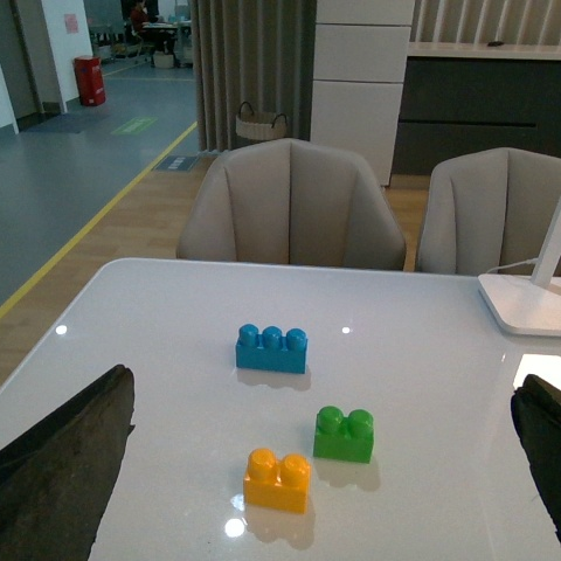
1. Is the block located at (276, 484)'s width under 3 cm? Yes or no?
No
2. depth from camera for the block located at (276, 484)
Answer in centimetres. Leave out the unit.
44.7
